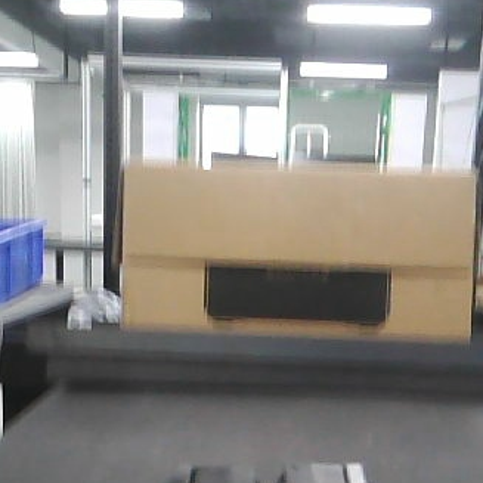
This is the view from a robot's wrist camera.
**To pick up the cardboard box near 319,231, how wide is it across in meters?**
0.205m

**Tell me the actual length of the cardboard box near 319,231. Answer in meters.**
0.434m

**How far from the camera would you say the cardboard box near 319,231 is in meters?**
0.906m

